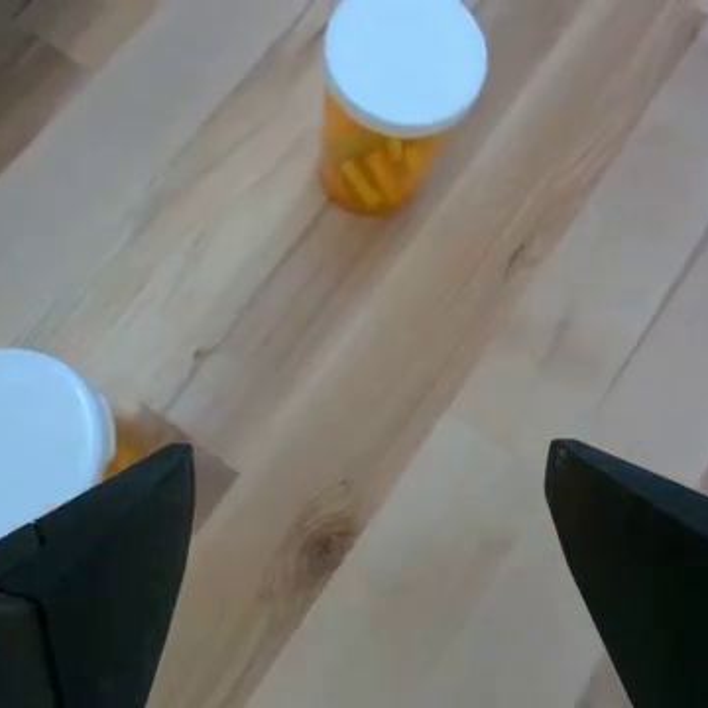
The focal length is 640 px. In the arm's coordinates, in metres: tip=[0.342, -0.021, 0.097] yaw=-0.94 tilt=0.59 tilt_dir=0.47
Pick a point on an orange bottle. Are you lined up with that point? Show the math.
Orange bottle: at (0, 443)
Going straight down, the gripper lands at: (311, 489)
Error right in the image ≈ -0.076 m
Error up in the image ≈ 0.007 m
Image right, in the arm's axes = (cos(yaw), sin(yaw)) = (cos(-0.94), sin(-0.94)) = (0.590, -0.808)
Image up, in the arm's axes = (-sin(yaw), cos(yaw)) = (0.808, 0.590)
Move = error right × image right + error up × image up = -0.076 × (0.590, -0.808) + 0.007 × (0.808, 0.590) = (-0.039, 0.066) m
New position = tip + move = (0.342, -0.021) + (-0.039, 0.066) = (0.303, 0.045) m
Length of the move = √((-0.039)² + 0.066²) = 0.077 m
Lined up (within 0.02 m)? 0.077 ≥ 0.02, so no
